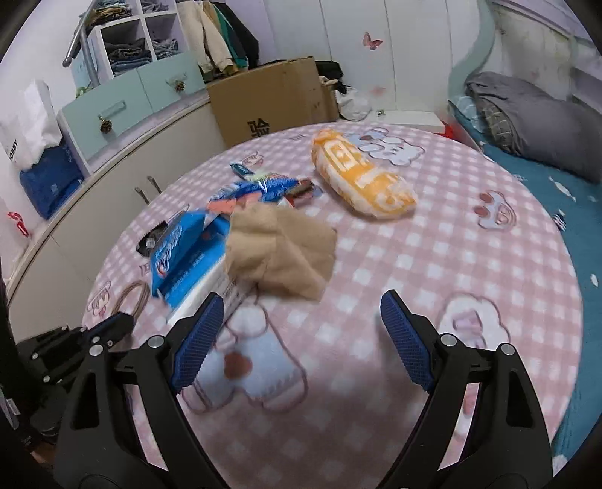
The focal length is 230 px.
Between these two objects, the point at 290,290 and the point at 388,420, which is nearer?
the point at 388,420

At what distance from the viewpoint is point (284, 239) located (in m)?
0.139

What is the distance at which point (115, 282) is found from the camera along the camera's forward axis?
216 millimetres

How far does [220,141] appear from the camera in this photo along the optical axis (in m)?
1.025

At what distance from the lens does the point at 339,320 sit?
141mm

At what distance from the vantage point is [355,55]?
1071mm

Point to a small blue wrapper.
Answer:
(241, 169)

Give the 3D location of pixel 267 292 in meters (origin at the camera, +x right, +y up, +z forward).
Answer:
(-0.025, -0.035, 0.168)

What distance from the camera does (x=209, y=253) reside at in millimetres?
187

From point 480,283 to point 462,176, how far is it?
14.1 cm

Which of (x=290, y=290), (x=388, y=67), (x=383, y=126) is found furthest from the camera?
(x=388, y=67)

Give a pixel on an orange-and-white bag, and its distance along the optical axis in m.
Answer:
(361, 180), 0.182 m

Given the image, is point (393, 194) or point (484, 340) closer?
point (484, 340)

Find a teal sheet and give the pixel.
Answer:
(545,187)

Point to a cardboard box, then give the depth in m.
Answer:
[274,98], 0.812 m

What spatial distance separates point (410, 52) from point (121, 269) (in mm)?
1668

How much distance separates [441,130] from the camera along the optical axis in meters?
1.017

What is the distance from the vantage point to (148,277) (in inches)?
8.18

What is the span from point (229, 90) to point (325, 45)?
79.1cm

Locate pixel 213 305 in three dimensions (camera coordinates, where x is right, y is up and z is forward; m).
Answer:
(-0.039, -0.028, 0.097)

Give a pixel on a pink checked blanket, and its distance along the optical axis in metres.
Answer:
(432, 256), 0.154 metres

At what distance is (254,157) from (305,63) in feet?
2.583
